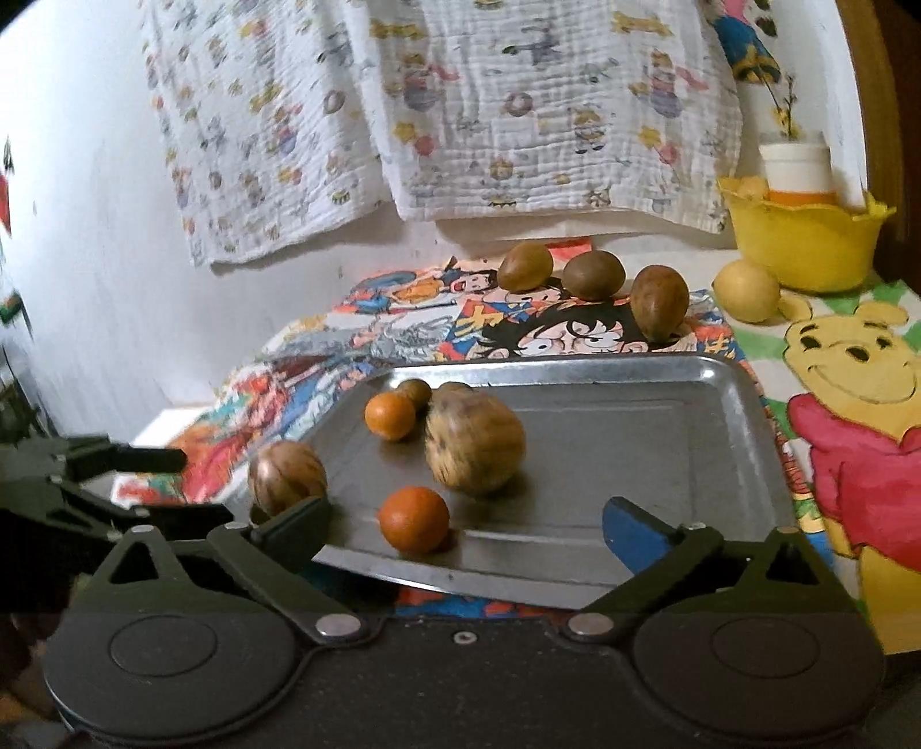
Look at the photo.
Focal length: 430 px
the orange physical width: 3 centimetres
less depth (the tray vs the orange): the orange
the tray at pixel (x=720, y=375) → the orange at pixel (x=413, y=520) length: 21 centimetres
